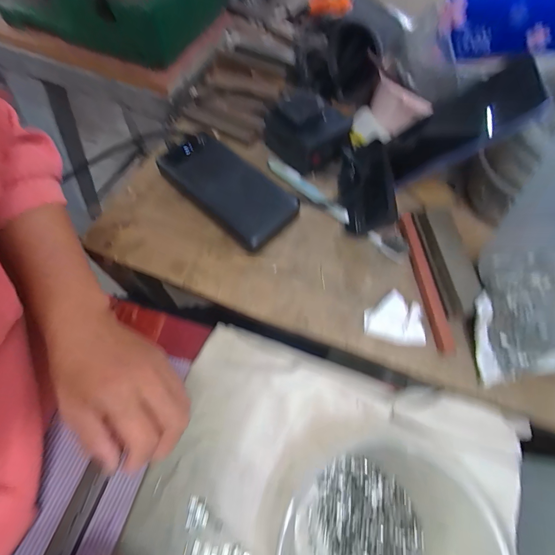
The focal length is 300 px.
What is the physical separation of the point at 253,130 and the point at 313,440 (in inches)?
13.79

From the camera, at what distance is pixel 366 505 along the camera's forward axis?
236 millimetres

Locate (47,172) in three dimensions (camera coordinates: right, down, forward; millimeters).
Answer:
(-207, -95, 269)

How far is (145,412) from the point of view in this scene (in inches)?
8.29

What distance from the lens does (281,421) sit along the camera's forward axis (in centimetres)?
26.0

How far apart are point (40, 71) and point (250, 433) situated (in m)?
0.701

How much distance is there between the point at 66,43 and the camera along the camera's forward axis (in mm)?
507

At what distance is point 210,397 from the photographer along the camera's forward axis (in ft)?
0.877

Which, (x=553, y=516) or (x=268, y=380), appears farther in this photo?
(x=553, y=516)

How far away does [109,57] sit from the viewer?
0.498 metres

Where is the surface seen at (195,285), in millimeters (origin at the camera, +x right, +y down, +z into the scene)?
(-79, 7, 287)

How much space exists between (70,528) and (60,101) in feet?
2.439

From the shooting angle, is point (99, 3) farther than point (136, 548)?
Yes

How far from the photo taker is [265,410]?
0.866 feet

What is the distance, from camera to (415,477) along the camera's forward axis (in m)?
0.248

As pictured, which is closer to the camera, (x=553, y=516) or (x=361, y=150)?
(x=361, y=150)

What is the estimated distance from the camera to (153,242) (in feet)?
1.008

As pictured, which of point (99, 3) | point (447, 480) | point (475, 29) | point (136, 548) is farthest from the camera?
point (99, 3)

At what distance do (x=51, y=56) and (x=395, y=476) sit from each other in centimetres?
77.7

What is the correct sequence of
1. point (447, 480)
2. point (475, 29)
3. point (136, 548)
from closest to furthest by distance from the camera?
point (136, 548), point (447, 480), point (475, 29)

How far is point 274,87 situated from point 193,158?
17.6 centimetres

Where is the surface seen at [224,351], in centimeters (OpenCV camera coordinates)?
(-5.0, 7.0, 28.5)

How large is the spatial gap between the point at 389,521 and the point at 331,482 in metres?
0.050
